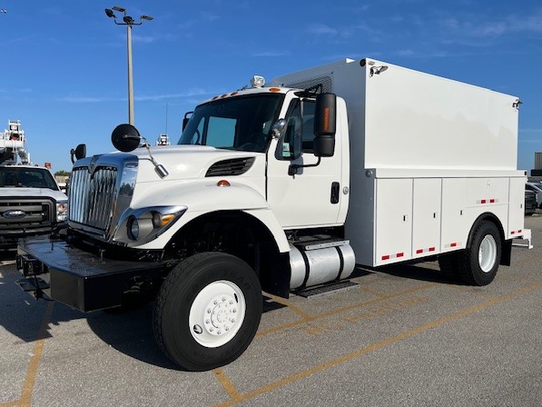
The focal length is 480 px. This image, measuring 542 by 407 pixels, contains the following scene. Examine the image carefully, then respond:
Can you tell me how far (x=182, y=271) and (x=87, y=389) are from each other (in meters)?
1.17

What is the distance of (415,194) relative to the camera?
20.3 ft

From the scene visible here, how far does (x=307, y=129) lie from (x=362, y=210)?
1.25 meters

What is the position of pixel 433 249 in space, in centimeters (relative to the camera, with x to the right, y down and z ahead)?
(221, 62, 652)

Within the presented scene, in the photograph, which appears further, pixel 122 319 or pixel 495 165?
pixel 495 165

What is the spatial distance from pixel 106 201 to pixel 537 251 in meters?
10.3

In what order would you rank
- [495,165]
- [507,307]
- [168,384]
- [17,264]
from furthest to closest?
[495,165] → [507,307] → [17,264] → [168,384]

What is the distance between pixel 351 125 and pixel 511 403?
11.2 ft

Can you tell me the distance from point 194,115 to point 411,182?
2.85m

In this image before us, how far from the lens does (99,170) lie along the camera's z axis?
184 inches

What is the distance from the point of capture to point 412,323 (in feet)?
17.8

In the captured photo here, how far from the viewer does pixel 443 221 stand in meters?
6.61

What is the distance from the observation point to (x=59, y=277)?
12.8 ft

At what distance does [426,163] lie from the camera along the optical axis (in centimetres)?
648

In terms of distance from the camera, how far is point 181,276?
391cm

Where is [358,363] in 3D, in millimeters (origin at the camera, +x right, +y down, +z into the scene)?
(779, 1430, 4296)

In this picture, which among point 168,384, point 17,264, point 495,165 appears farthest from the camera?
point 495,165

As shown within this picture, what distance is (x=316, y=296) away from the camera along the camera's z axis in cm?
509

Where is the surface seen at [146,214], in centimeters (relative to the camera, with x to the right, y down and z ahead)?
(-100, 9, 389)

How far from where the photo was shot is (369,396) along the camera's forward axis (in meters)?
3.66

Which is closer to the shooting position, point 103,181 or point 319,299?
point 103,181

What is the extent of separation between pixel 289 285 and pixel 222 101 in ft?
7.41

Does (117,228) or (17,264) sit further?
(17,264)
